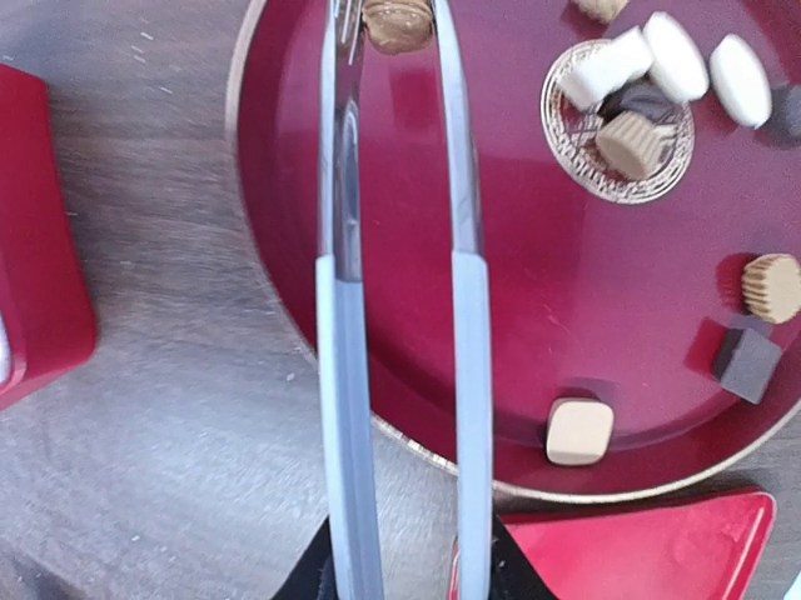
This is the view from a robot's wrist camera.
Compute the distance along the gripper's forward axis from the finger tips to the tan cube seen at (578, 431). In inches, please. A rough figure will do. 2 inches.
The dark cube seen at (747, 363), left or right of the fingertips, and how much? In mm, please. Right by 141 millimeters.
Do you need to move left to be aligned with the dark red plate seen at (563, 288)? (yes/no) No.
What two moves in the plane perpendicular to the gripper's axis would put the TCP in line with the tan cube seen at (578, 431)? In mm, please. The alignment correction needed for the tan cube seen at (578, 431) in the gripper's own frame is 66 millimeters right and 23 millimeters down.
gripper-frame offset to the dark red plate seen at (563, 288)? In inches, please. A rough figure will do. Right by 2 inches; up by 1 inch; forward by 3 inches.
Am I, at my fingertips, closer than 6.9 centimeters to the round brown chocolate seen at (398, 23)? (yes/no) No.
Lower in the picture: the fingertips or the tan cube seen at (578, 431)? The fingertips are lower in the picture.
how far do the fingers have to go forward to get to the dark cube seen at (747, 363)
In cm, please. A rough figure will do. 5 centimeters.
